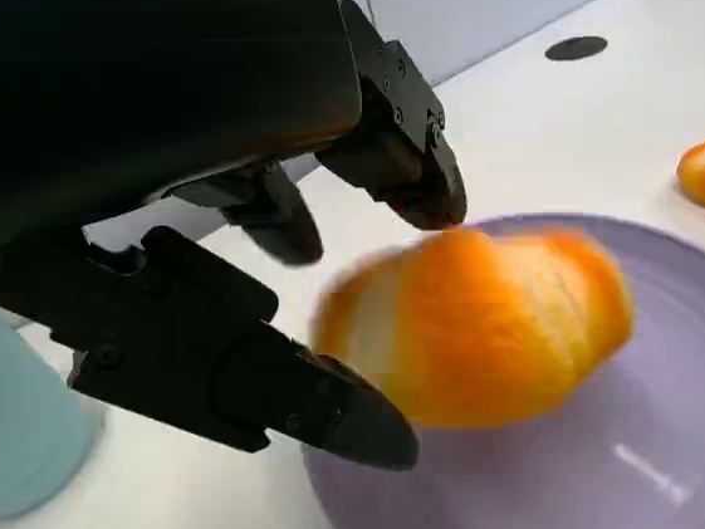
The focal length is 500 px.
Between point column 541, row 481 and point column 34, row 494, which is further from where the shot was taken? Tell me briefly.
Point column 34, row 494, by depth.

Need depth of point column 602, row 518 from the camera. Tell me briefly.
Roughly 6.9 inches.

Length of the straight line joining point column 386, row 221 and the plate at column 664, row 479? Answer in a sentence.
It's about 9.3 inches.

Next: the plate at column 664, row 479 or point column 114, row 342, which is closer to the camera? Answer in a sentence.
Point column 114, row 342 sits closer.

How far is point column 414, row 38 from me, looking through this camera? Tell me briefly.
Roughly 18.9 inches.

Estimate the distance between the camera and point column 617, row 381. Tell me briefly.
Around 8.3 inches.

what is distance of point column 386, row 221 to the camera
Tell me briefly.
Somewhere near 14.4 inches.

